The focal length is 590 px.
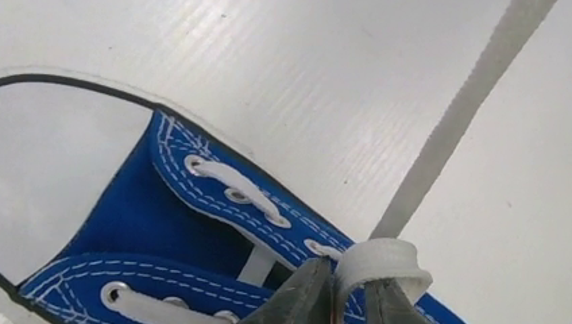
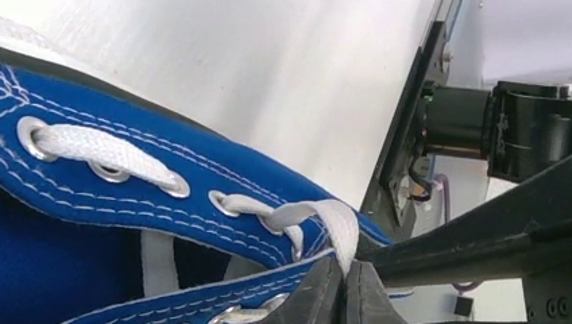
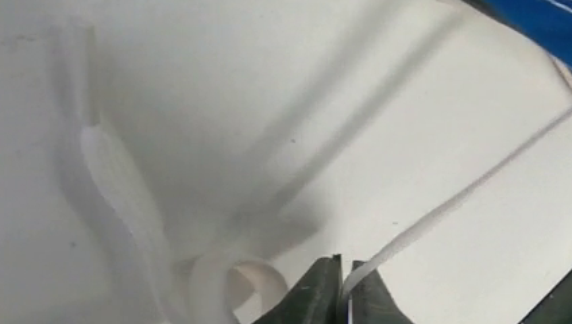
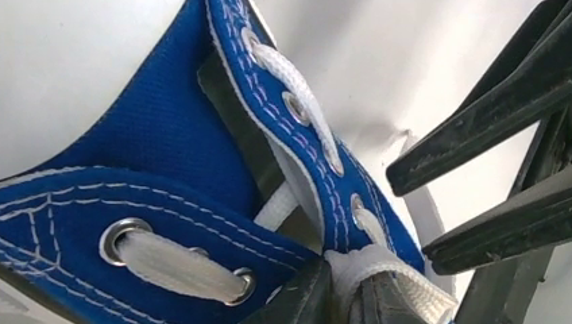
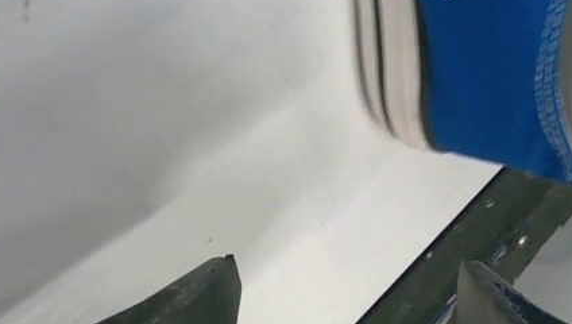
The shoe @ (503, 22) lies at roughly 15.9 cm from the camera.
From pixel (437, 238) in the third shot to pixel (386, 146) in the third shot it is 5.7 cm.
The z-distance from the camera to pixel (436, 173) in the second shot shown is 62.4 cm.
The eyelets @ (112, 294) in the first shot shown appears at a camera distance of 18.0 cm.
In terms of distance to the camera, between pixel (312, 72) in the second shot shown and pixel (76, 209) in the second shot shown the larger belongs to pixel (312, 72) in the second shot shown.
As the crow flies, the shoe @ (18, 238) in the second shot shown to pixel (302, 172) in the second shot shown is 20.4 cm.
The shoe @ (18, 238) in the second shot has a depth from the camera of 13.3 cm.
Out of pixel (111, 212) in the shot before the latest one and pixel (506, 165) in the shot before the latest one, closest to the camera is pixel (111, 212) in the shot before the latest one.
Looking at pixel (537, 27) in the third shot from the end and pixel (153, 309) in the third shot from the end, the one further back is pixel (153, 309) in the third shot from the end.
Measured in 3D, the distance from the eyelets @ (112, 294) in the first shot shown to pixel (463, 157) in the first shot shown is 18.5 cm.
